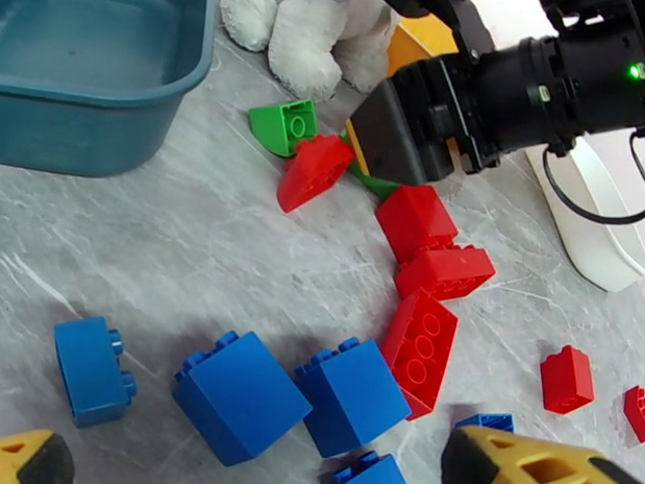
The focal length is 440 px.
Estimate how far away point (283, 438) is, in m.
0.175
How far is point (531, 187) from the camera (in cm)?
43.4
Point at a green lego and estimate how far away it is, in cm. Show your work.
Position in the image: (281, 126)
Edge pixels: (254, 135), (317, 125)
Span in pixels = sqrt((317 - 254)^2 + (135 - 125)^2) = 64 px
Physical span: about 4.1 cm
Depth = focal length * physical span / span in pixels = 440 * 4.1 / 64 = 28.2 cm
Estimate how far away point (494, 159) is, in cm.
20.6
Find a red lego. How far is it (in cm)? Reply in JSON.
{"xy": [565, 370], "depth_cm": 24.2}
